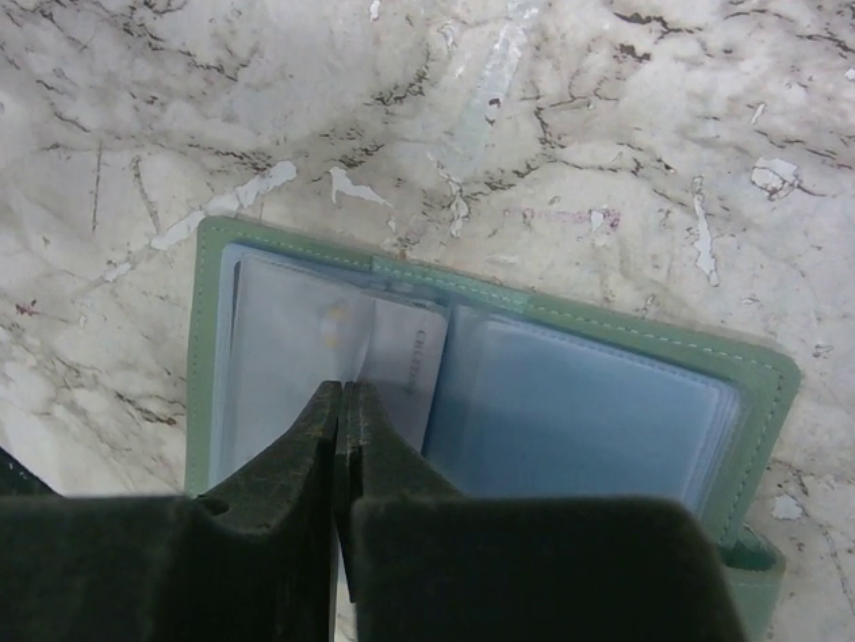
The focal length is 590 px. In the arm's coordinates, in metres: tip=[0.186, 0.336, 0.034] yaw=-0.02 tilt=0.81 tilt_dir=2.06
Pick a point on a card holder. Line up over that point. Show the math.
Card holder: at (562, 370)
Spot straight below the gripper: (385, 371)
Gap right in the picture ≈ 0.050 m
Gap up in the picture ≈ 0.008 m
Picture right, in the arm's axes = (cos(yaw), sin(yaw)) = (cos(-0.02), sin(-0.02)) = (1.000, -0.020)
Picture up, in the arm's axes = (-sin(yaw), cos(yaw)) = (0.020, 1.000)
Move = gap right * picture right + gap up * picture up = 0.050 * (1.000, -0.020) + 0.008 * (0.020, 1.000) = (0.050, 0.007) m
New position = tip + move = (0.186, 0.336) + (0.050, 0.007) = (0.236, 0.343) m
Length of the move = sqrt(0.050^2 + 0.007^2) = 0.050 m
Lined up before the move (within 0.02 m)? 0.050 >= 0.02, so no
